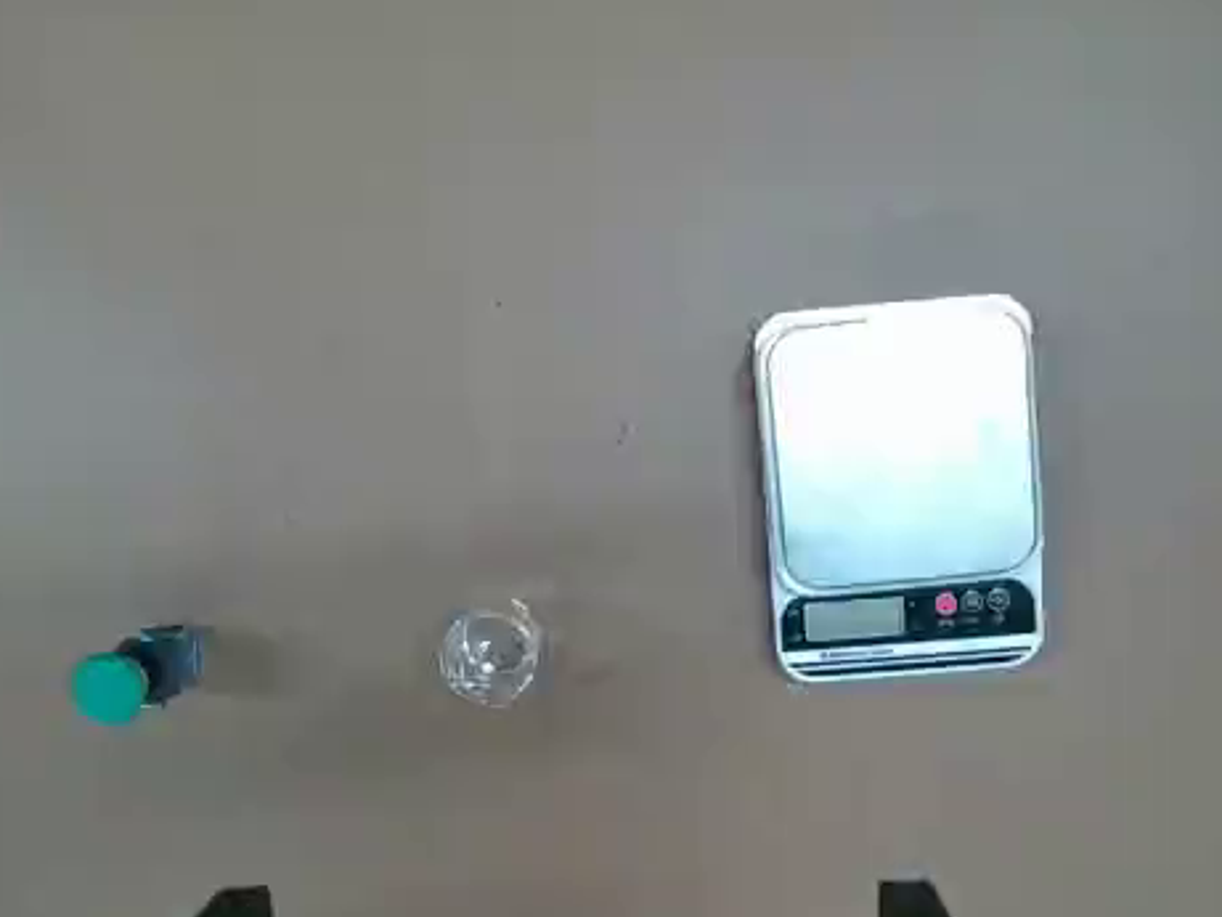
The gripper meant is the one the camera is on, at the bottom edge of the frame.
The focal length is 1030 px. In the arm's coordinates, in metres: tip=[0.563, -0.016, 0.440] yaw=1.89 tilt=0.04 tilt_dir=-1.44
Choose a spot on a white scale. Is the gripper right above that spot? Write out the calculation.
White scale: pixel (899, 446)
Spot straight below the gripper: (663, 544)
Offset right in the picture ≈ 0.126 m
Offset up in the picture ≈ 0.055 m
Picture right, in the arm's axes = (cos(yaw), sin(yaw)) = (cos(1.89), sin(1.89)) = (-0.314, 0.949)
Picture up, in the arm's axes = (-sin(yaw), cos(yaw)) = (-0.949, -0.314)
Move = offset right * picture right + offset up * picture up = 0.126 * (-0.314, 0.949) + 0.055 * (-0.949, -0.314) = (-0.092, 0.102) m
Goal = tip + move = (0.563, -0.016) + (-0.092, 0.102) = (0.471, 0.086) m
Distance to move = sqrt((-0.092)^2 + 0.102^2) = 0.137 m
Lined up (within 0.02 m)? 0.137 >= 0.02, so no
